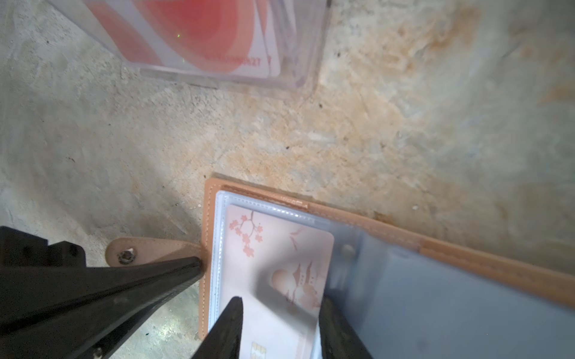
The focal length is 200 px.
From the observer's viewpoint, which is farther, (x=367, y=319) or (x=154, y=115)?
(x=154, y=115)

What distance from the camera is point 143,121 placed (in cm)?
12.8

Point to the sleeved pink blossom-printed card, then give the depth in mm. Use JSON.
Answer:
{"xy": [270, 245], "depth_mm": 105}

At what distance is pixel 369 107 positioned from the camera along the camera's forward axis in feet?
0.26

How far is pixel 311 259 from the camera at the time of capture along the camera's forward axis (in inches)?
3.83

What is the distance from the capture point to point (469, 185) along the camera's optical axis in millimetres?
70

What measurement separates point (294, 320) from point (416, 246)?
69 mm

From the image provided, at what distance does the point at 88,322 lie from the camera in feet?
0.28

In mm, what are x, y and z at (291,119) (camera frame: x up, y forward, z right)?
(30, 91, 6)

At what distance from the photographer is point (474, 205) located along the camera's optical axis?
0.230 feet

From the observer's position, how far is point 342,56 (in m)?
0.08

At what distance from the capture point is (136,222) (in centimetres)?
14.8

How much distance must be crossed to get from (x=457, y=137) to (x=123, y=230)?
0.21 m

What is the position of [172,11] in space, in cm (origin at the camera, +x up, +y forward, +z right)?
(5.8, 7.0, -3.7)

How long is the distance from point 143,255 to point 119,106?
0.305 ft

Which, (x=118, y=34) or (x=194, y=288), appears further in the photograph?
(x=194, y=288)

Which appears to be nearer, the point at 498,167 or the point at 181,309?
the point at 498,167
